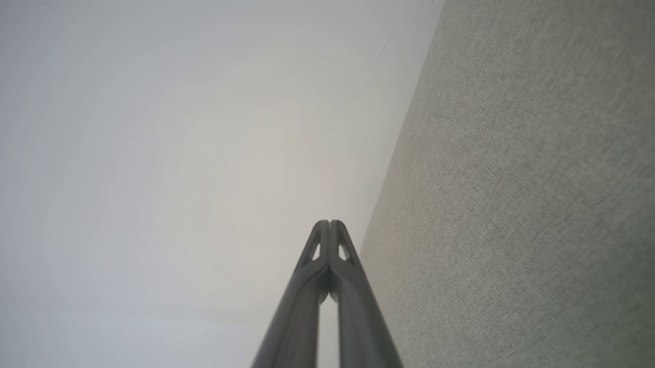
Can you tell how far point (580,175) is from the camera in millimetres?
115 mm
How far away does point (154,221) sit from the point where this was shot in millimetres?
596 mm
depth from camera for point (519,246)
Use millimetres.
145 mm
